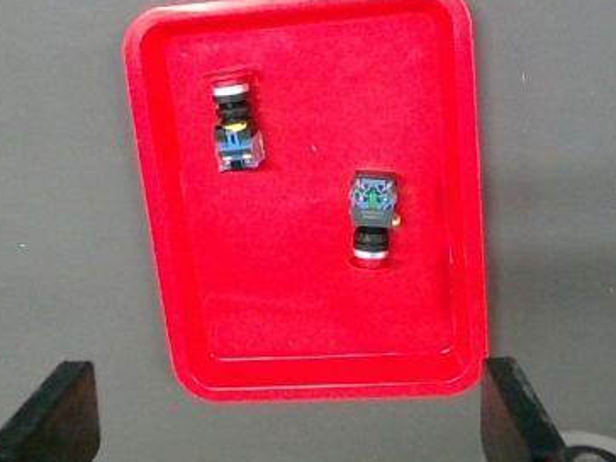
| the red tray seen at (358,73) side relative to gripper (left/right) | right |
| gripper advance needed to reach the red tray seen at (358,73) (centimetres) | 36.1 |
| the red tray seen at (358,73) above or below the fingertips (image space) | above |
